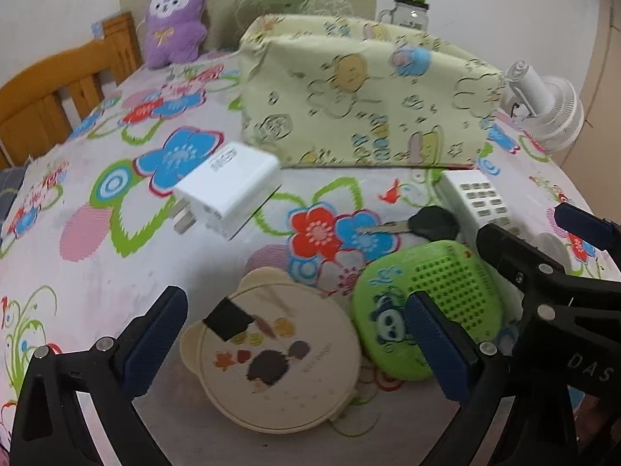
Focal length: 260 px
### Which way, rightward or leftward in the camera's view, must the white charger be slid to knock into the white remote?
Rightward.

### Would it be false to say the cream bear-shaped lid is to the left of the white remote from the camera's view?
No.

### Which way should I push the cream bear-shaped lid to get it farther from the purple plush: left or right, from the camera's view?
Right.

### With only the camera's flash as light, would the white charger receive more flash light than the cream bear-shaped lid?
No.

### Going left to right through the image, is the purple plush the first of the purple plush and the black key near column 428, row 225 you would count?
Yes.

